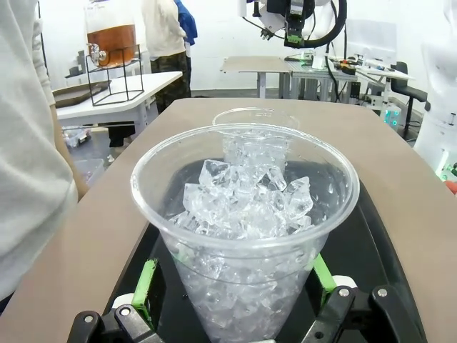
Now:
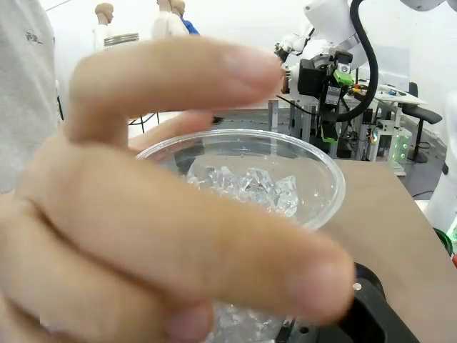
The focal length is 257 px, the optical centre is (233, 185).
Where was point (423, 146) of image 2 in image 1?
[413, 124]
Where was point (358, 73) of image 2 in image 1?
[346, 50]
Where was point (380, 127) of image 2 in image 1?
[369, 102]
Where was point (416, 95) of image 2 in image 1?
[405, 73]
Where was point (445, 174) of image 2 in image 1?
[428, 110]
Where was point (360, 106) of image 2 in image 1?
[331, 33]
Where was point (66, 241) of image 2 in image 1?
out of view
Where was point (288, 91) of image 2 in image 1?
[258, 15]
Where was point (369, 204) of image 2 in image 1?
[348, 129]
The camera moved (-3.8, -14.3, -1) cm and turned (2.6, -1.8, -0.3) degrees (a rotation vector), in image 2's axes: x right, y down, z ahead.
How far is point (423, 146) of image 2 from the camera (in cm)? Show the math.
In image 1: (413, 124)
Lens distortion: too large to triangulate
Estimated depth ≈ 290.3 cm
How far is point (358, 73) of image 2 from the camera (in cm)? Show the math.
In image 1: (346, 50)
Lens distortion: too large to triangulate
Estimated depth ≈ 228.3 cm
